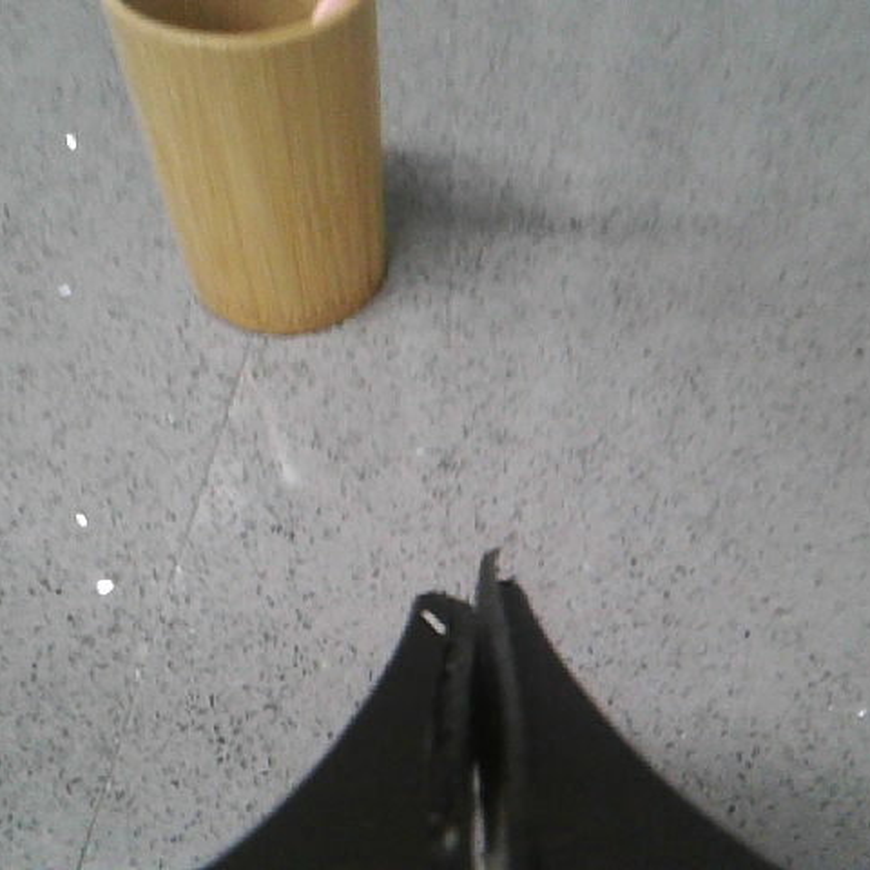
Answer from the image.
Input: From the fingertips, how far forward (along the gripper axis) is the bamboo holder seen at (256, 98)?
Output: 17.7 centimeters
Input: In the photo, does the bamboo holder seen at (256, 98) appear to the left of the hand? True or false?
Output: true
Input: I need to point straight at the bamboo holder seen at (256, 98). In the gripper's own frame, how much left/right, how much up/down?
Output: left: 6.2 centimeters / up: 6.5 centimeters
